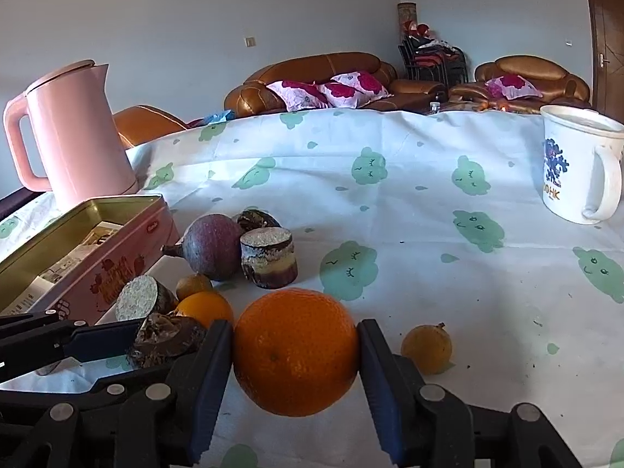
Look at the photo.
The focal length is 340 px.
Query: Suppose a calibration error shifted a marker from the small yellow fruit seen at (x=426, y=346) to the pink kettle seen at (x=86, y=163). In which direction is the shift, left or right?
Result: left
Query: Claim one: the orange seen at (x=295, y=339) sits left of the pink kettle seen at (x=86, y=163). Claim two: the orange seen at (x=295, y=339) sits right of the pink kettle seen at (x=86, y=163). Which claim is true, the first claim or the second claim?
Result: the second claim
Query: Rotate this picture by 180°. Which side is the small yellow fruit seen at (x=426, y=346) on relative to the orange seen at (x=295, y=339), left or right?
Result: left
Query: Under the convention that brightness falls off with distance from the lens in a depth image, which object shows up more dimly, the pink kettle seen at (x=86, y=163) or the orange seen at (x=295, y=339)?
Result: the pink kettle
